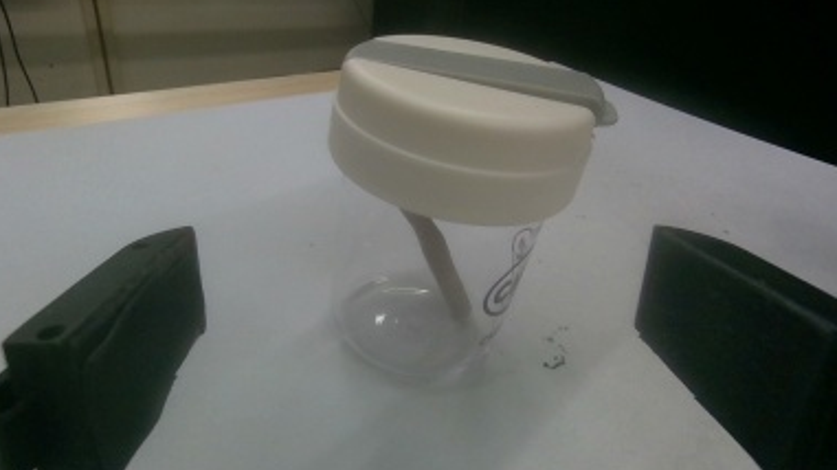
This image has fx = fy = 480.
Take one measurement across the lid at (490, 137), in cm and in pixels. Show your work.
True size ≈ 7.4 cm
Endpoints: (334, 104), (585, 157)
Size in pixels = √((585 - 334)² + (157 - 104)²) = 257 px
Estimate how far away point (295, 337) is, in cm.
20.1
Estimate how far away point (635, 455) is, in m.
0.175
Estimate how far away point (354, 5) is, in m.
1.698
